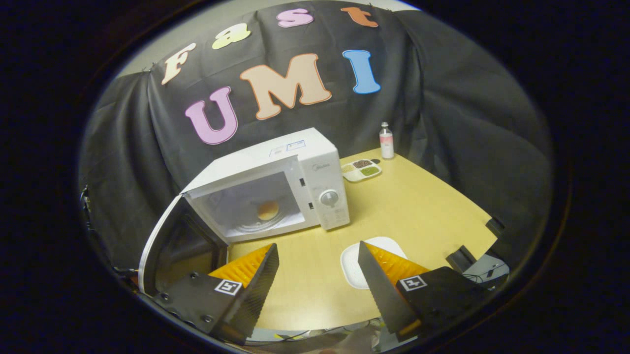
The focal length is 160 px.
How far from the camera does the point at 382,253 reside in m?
0.108

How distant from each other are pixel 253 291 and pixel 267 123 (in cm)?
71.9

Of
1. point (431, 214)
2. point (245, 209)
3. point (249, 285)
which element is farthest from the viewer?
point (245, 209)

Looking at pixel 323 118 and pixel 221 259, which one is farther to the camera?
pixel 323 118

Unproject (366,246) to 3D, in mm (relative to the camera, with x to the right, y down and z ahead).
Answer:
(46, 67, 124)

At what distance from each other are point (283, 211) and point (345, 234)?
21.1 cm

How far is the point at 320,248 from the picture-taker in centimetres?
38.0

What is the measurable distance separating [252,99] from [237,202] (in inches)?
20.23

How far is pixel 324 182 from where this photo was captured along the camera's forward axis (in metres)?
0.335

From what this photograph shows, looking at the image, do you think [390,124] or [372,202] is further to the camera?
[390,124]

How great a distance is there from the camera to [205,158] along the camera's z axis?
638mm

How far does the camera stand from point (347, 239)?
381 mm

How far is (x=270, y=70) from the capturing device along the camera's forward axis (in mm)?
511

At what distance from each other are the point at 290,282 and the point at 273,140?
1.657 feet

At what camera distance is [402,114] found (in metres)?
0.707

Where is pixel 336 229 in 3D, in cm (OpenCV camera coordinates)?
(5.8, 15.7, 42.4)

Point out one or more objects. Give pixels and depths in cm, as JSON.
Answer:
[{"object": "small bottle", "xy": [386, 141], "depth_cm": 62.5}, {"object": "empty white plate", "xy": [352, 265], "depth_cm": 30.2}, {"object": "round bun", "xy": [267, 210], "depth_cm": 48.3}, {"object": "white microwave oven", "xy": [315, 169], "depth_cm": 31.7}, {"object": "divided dish", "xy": [362, 170], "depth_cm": 64.4}]

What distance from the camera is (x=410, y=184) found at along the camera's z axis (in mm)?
485
